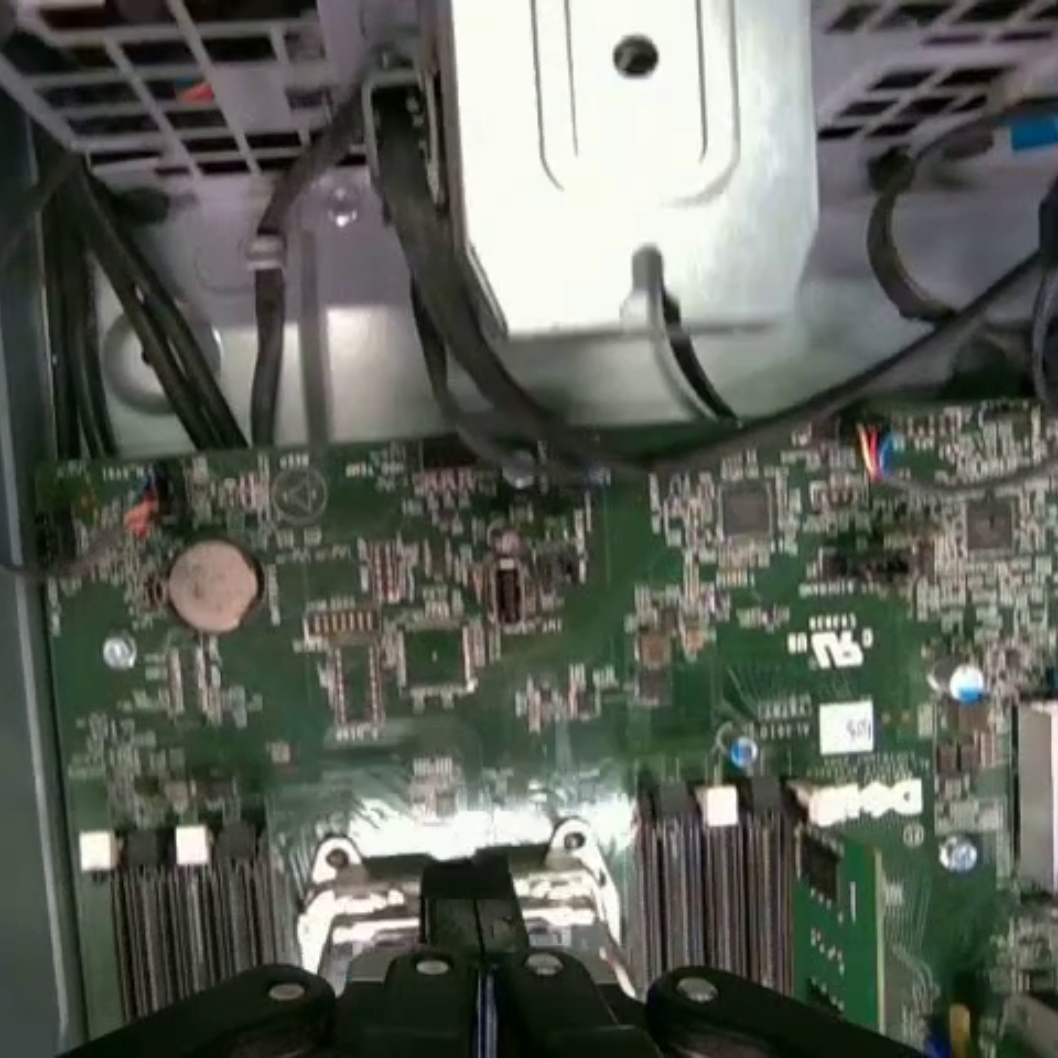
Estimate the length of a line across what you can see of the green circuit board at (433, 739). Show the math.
Real size ~ 22.5 cm
Edge pixels: (60, 739), (1012, 739)
Apparent size = 1012 - 60 = 952 px
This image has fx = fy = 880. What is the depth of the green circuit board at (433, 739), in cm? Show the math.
Depth = focal length * real size / apparent size = 880 * 22.5 / 952 = 20.8 cm
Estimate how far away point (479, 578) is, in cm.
20.2
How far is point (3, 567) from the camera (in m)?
0.172
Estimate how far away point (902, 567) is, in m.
0.194
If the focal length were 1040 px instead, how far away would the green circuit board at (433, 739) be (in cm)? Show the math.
Depth = focal length * real size / apparent size = 1040 * 22.5 / 952 = 24.6 cm
